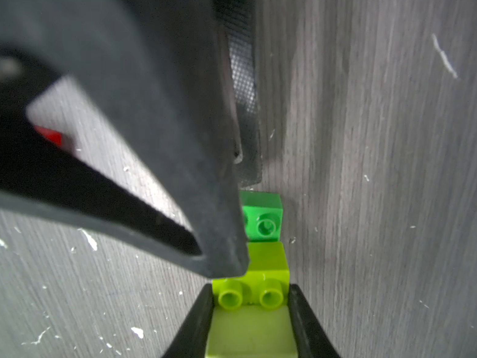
**Question:** In end-effector terms, how much left/right and up/down until the tool tip points at the green brick near (262,204)? No need to be exact.
**Answer:** 0 centimetres right and 3 centimetres up.

